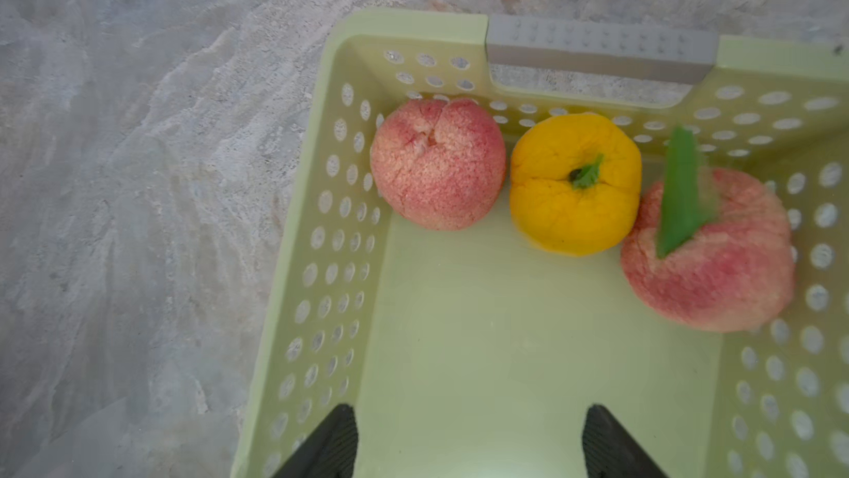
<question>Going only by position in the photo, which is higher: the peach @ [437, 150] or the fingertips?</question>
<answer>the peach @ [437, 150]</answer>
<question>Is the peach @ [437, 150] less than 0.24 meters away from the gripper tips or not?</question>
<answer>yes</answer>
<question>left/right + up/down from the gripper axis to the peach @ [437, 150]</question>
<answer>left: 0.017 meters, then up: 0.045 meters</answer>
